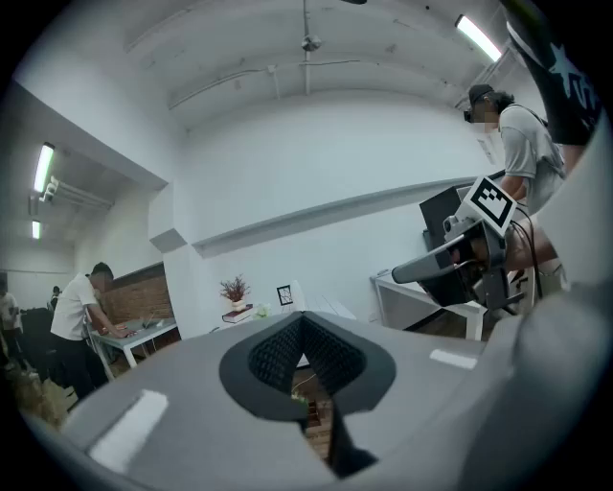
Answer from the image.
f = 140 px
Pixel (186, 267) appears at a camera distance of 3.7 feet.
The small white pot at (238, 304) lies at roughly 3.2 feet from the camera.
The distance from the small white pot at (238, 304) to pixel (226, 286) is 0.6 feet.
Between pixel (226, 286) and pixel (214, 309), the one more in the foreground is pixel (226, 286).
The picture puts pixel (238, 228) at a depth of 3.9 feet.
